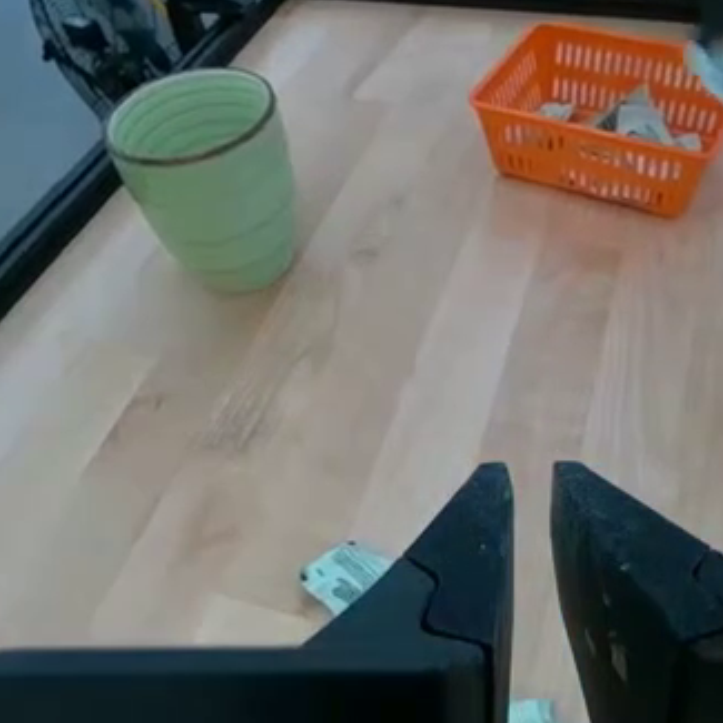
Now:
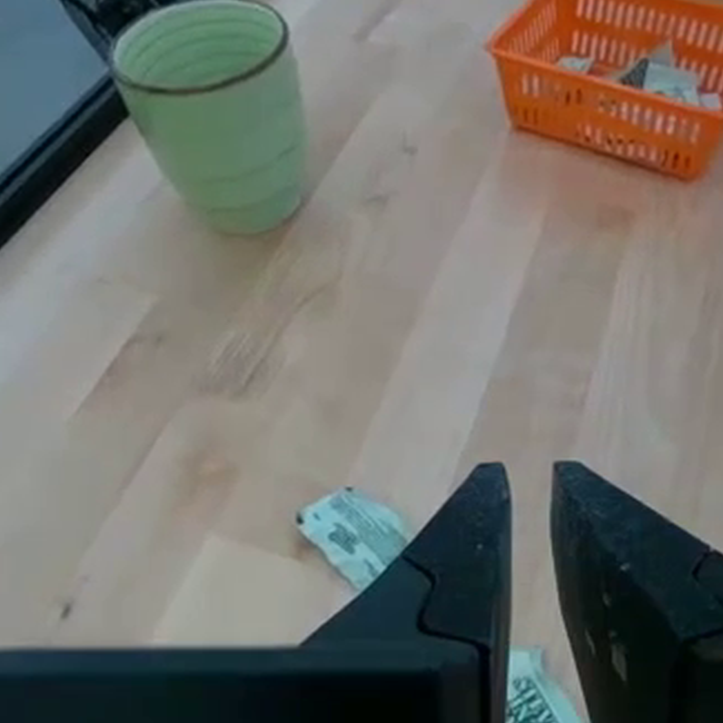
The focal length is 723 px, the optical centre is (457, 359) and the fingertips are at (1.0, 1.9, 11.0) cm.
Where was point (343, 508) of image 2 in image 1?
[346, 562]
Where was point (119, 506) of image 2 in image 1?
[125, 569]
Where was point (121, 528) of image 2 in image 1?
[128, 592]
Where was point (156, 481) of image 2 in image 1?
[161, 543]
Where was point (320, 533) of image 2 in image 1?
[324, 589]
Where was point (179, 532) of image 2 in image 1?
[186, 594]
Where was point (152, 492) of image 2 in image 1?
[157, 554]
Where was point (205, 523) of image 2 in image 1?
[212, 584]
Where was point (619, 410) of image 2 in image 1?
[616, 449]
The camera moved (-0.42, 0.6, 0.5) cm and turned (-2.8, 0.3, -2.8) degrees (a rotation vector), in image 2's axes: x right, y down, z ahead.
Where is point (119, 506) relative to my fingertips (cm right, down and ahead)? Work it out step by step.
Match in image 1: (125, 569)
Lens distortion: small, but there's too little parallax to triangulate reliably
Estimated depth ≈ 31.6 cm
Right of the camera = (x − centre x) × depth / focal length = (119 − 457) × 31.6 / 723 = -14.8 cm
Down from the camera = (y − centre y) × depth / focal length = (506 − 359) × 31.6 / 723 = 6.4 cm
Offset = (right, down, depth) − fingertips = (-14.8, 6.4, 31.6) − (1.0, 1.9, 11.0) = (-15.8, 4.5, 20.6) cm
If I closed now, would that point be between the fingertips? no
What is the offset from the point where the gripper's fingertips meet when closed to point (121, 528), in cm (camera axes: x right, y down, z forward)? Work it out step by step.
Match in image 1: (128, 592)
Lens distortion: small, but there's too little parallax to triangulate reliably
Estimated depth ≈ 30.9 cm
Right of the camera ≈ -14.5 cm
Down from the camera ≈ 7.3 cm
Offset = (right, down, depth) − fingertips = (-14.5, 7.3, 30.9) − (1.0, 1.9, 11.0) = (-15.5, 5.4, 19.9) cm
If I closed now, would that point be between the fingertips? no
